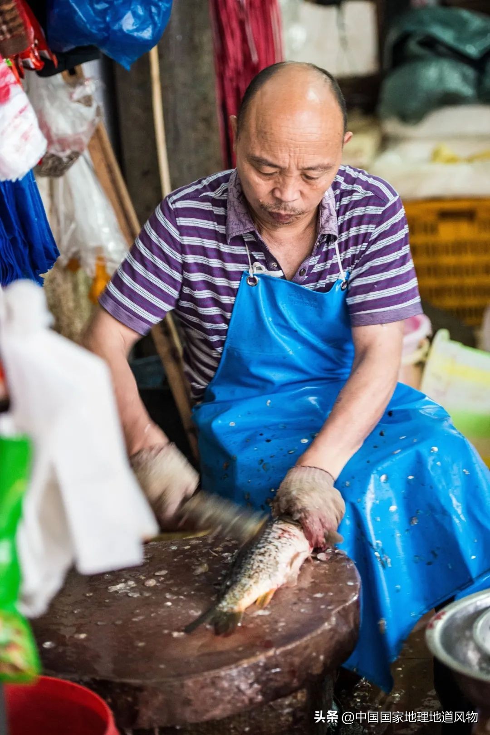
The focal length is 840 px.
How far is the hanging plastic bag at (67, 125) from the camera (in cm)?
327.3
